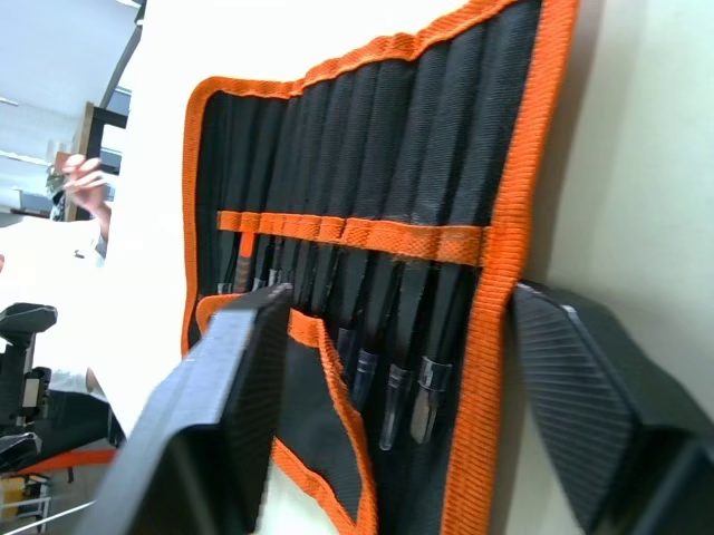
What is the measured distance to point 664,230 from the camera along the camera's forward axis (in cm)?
7.7

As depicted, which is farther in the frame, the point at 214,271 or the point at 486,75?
the point at 214,271

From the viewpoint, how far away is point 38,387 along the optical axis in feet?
0.926

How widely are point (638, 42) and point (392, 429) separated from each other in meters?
0.104

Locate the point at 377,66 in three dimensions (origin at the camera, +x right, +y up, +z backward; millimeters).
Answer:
(7, 62, -136)

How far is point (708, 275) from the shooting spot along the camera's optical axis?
7.0cm

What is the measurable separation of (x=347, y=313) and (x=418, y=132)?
0.057m

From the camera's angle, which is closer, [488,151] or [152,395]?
[152,395]

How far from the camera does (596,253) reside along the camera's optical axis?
8.5 cm

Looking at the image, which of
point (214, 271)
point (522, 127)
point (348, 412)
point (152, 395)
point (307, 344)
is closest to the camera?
point (152, 395)

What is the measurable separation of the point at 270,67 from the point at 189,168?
65 millimetres

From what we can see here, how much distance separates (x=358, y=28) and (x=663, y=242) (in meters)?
0.121

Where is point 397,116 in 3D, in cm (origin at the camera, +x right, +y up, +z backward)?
(1.2, 4.4, -13.0)

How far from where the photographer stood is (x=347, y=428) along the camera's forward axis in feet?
0.415

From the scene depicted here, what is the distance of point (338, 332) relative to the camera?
139 mm

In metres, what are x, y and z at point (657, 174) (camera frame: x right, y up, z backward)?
(0.056, 0.017, -0.080)

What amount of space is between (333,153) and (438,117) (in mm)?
50

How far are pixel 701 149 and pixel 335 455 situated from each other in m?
0.119

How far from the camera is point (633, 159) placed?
0.274 feet

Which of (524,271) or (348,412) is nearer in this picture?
(524,271)

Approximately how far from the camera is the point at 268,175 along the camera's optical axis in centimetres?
19.1

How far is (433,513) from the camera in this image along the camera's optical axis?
102 mm

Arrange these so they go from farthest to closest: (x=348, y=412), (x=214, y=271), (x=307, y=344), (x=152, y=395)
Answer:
(x=214, y=271)
(x=307, y=344)
(x=348, y=412)
(x=152, y=395)
